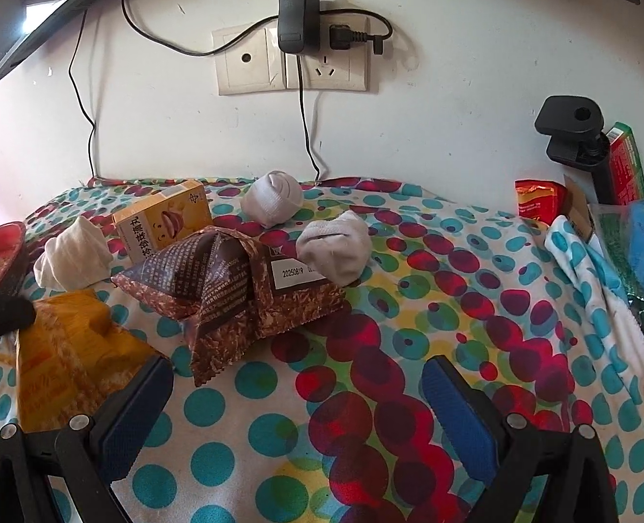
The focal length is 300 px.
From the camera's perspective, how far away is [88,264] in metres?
0.195

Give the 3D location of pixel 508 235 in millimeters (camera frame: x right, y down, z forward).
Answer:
(194, -28, 264)

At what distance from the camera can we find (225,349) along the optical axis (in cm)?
12.4

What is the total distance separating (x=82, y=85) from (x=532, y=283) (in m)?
0.629

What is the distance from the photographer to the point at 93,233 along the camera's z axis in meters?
0.199

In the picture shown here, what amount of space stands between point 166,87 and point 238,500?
420 mm

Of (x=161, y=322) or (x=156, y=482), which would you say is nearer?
(x=156, y=482)

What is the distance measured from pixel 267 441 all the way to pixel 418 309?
128 mm

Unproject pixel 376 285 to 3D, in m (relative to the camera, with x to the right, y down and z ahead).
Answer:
(0.039, 0.017, 0.207)

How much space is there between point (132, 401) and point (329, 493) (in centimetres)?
9.1

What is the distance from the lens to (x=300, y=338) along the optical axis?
177 millimetres

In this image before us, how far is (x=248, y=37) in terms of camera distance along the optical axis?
0.244 meters

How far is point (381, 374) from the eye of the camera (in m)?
0.152

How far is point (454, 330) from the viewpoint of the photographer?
179 mm

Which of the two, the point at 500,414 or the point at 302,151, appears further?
the point at 302,151

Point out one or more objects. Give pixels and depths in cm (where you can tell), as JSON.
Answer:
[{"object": "brown packet", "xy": [231, 292], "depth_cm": 13.1}, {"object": "yellow packet", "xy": [67, 359]}, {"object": "black adapter", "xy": [292, 17], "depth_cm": 19.3}, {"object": "socket plate", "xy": [289, 60], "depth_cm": 25.6}, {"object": "yellow box", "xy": [164, 224], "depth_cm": 22.7}, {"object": "black clamp", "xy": [574, 137]}]

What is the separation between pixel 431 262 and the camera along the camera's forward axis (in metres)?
0.233

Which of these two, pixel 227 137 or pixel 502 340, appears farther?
pixel 227 137
